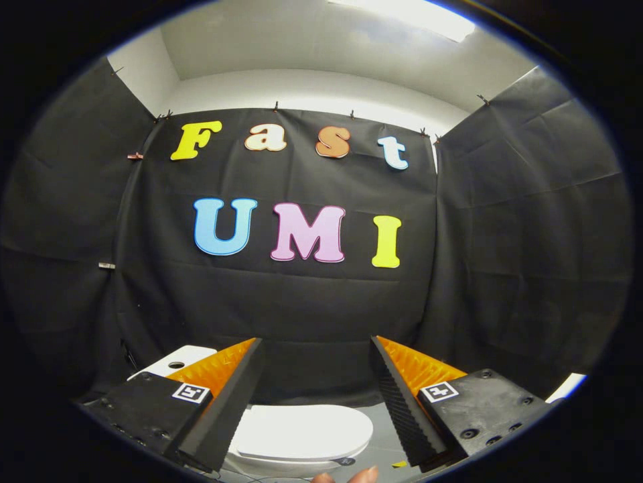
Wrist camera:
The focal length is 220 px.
1. Please tell me the depth of the spot at pixel (348, 370) as seen from the camera. Give it in millimeters. Tell me briefly.
Along the camera's viewing axis, the spot at pixel (348, 370) is 958 millimetres out.
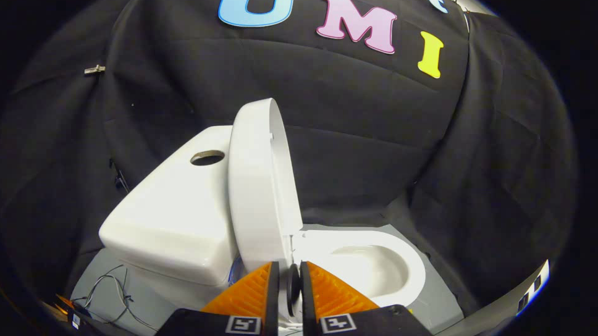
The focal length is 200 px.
2. Please tell me the depth of the toilet lid at pixel (259, 186) as seen from the camera. Give it in millimeters. Tell me briefly.
Along the camera's viewing axis, the toilet lid at pixel (259, 186) is 132 millimetres out.
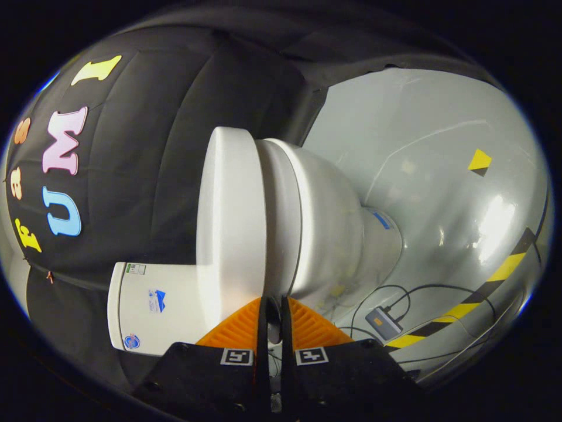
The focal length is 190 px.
3. Please tell me the depth of the spot at pixel (413, 143) as seen from the camera. Give it in millimeters. Tell me briefly.
Along the camera's viewing axis, the spot at pixel (413, 143) is 378 millimetres out.
